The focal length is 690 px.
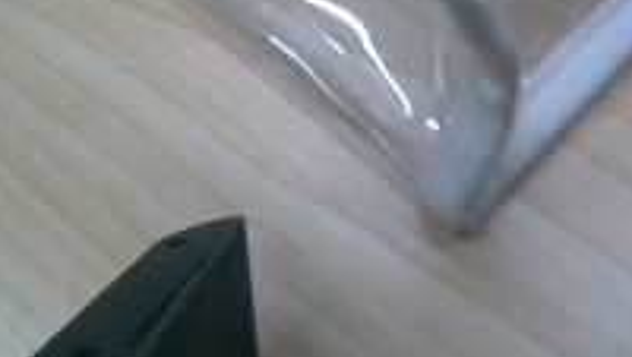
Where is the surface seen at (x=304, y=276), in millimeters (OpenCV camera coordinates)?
(-1, 16, 110)

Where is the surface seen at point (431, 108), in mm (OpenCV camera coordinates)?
(21, -13, 123)

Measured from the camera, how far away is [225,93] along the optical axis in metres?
0.132

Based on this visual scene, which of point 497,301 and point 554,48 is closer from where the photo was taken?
point 497,301

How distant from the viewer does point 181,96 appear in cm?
13.3

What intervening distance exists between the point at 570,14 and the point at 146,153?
0.272 ft

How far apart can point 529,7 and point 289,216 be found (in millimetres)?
62

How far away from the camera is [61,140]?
0.132 meters

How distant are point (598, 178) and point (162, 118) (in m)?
0.078

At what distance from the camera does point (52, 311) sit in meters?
0.115

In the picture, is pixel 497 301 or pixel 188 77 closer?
pixel 497 301

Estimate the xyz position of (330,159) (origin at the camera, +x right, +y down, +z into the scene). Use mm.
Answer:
(3, -3, 121)

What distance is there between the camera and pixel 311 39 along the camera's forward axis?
135 mm

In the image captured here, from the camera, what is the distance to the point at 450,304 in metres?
0.103

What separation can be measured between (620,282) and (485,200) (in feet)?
0.084

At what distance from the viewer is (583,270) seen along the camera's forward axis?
0.102m

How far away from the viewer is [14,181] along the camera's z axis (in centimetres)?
12.9

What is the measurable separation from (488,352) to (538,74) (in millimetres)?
54

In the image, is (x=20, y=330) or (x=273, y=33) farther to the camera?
(x=273, y=33)

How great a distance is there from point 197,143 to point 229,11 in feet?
0.103

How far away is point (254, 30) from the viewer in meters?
0.139
